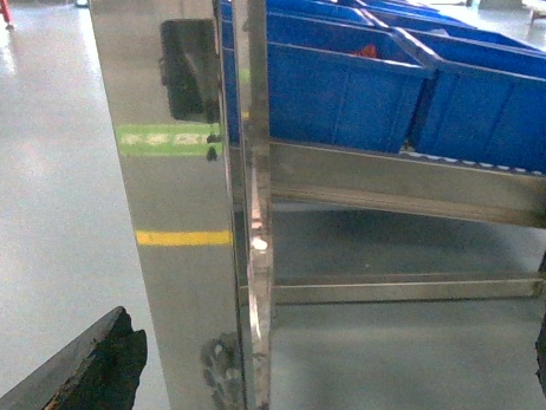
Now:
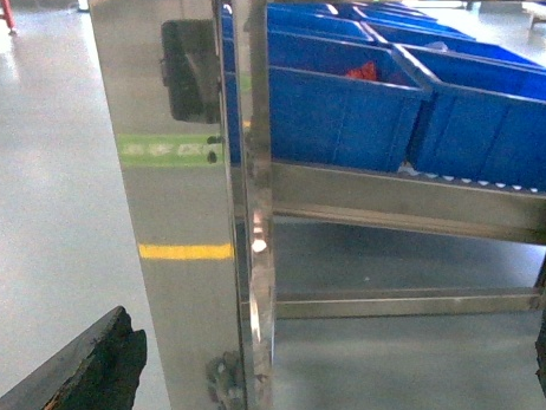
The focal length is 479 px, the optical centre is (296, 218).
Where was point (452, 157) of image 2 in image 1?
[454, 139]
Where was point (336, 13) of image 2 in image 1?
[335, 1]
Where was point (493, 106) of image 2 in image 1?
[496, 86]
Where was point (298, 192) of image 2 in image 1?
[297, 174]
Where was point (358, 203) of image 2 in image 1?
[359, 186]
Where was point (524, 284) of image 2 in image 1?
[527, 268]
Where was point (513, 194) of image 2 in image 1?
[517, 176]
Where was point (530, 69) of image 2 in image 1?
[532, 53]
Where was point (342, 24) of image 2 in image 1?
[342, 10]
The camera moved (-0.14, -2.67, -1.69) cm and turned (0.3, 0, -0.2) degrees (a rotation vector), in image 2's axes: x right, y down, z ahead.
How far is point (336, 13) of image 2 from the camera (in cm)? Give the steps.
In image 1: (335, 1)
Lens distortion: small
With the camera's turn undone = (335, 1) rotated by (-0.3, 0, 0.2) degrees = (336, 4)
Disparity in y = 4 - 13 = -9 px, too small to triangulate
Depth ≈ 171.2 cm
